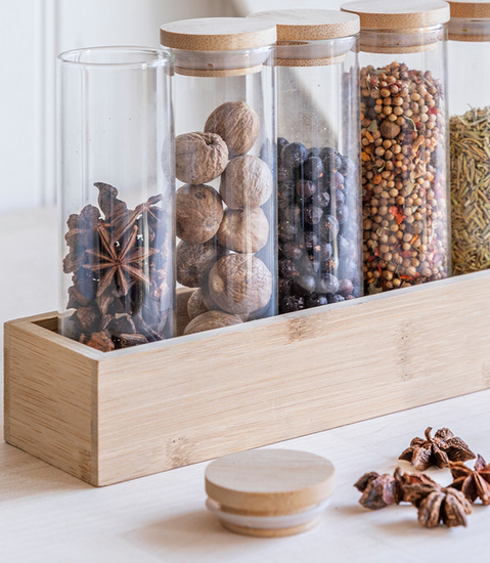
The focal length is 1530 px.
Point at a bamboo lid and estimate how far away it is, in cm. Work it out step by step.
Pixel: (269, 489)
Edge pixels: (206, 490), (332, 487)
Apparent size = sqrt((332 - 206)**2 + (490 - 487)**2) = 126 px
Actual size ~ 4.4 cm
Depth = focal length * actual size / apparent size = 1530 * 4.4 / 126 = 53.4 cm
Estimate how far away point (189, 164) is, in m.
0.60
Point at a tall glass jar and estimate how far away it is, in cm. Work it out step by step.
Pixel: (225, 168)
Edge pixels: (222, 17), (228, 321)
Apparent size = sqrt((228 - 222)**2 + (321 - 17)**2) = 304 px
Actual size ~ 12.1 cm
Depth = focal length * actual size / apparent size = 1530 * 12.1 / 304 = 60.9 cm
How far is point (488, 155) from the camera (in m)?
0.69
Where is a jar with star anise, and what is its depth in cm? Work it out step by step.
Pixel: (117, 197)
Edge pixels: (115, 47), (117, 348)
Apparent size = sqrt((117 - 115)**2 + (348 - 47)**2) = 301 px
Actual size ~ 11.6 cm
Depth = focal length * actual size / apparent size = 1530 * 11.6 / 301 = 59.0 cm
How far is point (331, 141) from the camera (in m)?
0.64
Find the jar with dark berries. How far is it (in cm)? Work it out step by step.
Pixel: (317, 157)
Edge pixels: (315, 11), (319, 304)
Apparent size = sqrt((319 - 315)**2 + (304 - 11)**2) = 293 px
Actual size ~ 12.1 cm
Depth = focal length * actual size / apparent size = 1530 * 12.1 / 293 = 63.2 cm
